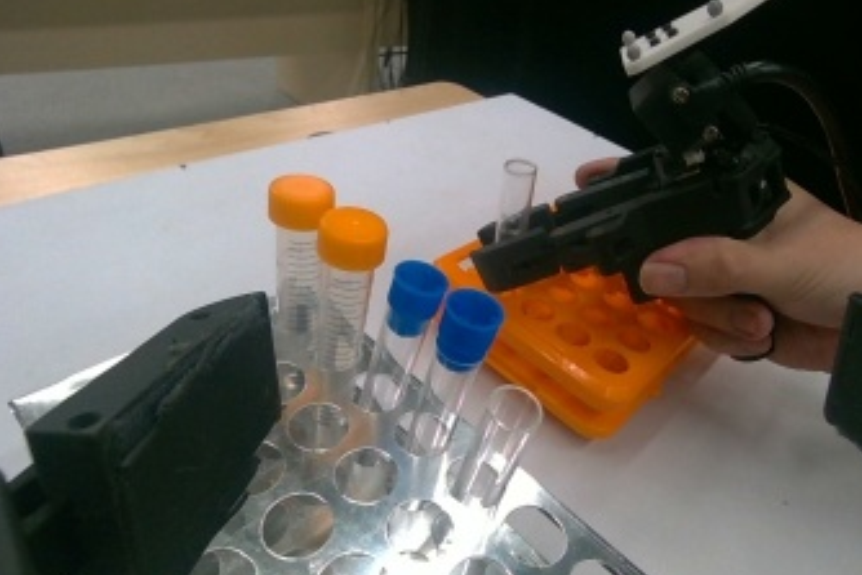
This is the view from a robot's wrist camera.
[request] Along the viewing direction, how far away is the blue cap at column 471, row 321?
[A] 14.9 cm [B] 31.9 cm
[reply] A
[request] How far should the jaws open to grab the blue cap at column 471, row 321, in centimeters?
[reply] 1.3 cm
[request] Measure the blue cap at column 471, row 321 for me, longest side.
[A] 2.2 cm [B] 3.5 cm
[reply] A
